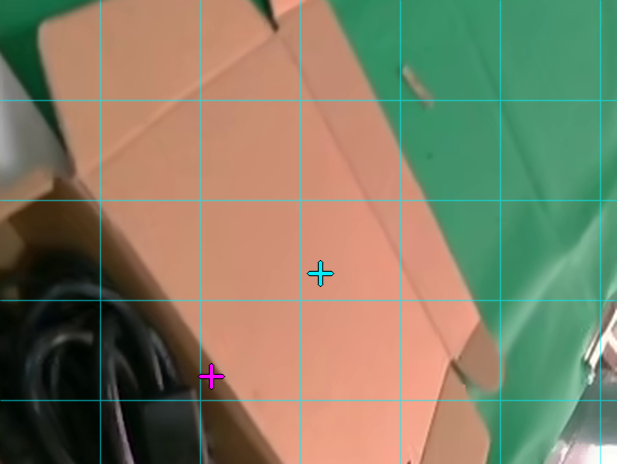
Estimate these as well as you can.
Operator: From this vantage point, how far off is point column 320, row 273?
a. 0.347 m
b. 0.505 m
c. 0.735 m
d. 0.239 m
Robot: a
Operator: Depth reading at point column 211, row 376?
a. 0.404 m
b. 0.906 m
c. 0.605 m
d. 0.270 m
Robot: d
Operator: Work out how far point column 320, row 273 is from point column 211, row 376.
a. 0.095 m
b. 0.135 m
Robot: a
